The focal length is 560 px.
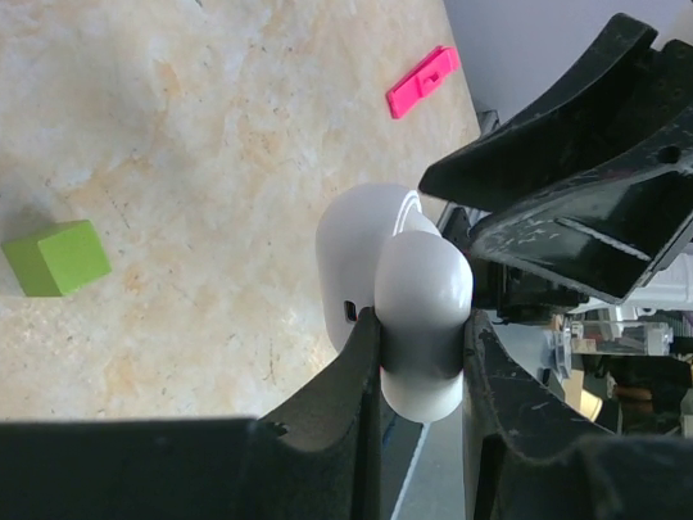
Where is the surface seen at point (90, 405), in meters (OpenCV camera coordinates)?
(-0.120, 0.069, 0.284)

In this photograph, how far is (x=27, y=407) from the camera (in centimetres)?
26.1

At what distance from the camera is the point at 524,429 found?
0.074 meters

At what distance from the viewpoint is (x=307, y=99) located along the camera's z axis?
42.9 centimetres

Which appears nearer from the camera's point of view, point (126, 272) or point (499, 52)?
point (126, 272)

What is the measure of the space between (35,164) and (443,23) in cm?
51.7

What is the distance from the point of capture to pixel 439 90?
0.631m

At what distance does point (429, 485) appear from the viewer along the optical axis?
571mm

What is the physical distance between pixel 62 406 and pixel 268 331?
0.138 meters

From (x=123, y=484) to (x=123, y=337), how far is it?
284mm

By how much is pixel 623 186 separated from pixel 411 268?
0.126 m

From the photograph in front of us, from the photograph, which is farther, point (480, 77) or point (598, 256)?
point (480, 77)

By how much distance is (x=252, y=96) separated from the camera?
379 mm

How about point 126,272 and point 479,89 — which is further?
point 479,89

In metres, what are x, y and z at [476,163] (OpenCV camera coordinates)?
(0.054, -0.040, 0.226)

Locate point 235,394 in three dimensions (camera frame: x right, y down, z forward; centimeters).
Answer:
(-6.8, 8.4, 36.0)

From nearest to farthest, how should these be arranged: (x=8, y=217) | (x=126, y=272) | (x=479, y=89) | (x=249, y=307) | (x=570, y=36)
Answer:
(x=8, y=217) → (x=126, y=272) → (x=249, y=307) → (x=570, y=36) → (x=479, y=89)

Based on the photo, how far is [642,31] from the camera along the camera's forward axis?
0.219 m

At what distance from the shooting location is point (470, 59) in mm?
740

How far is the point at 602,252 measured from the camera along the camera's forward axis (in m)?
0.220

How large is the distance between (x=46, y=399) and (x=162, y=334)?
64 millimetres

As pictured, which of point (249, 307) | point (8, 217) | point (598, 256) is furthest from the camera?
point (249, 307)

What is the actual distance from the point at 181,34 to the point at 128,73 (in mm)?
47
